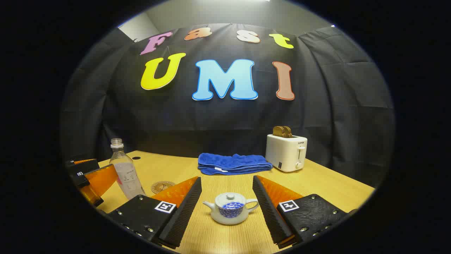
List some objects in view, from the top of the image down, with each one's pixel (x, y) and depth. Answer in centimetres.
- blue letter M: [239, 72]; 61.9 cm
- yellow letter U: [148, 82]; 57.2 cm
- brown letter I: [284, 92]; 64.7 cm
- white toaster: [285, 154]; 41.2 cm
- blue towel: [209, 164]; 47.7 cm
- round woven coaster: [158, 186]; 27.1 cm
- white blue teapot: [228, 208]; 14.0 cm

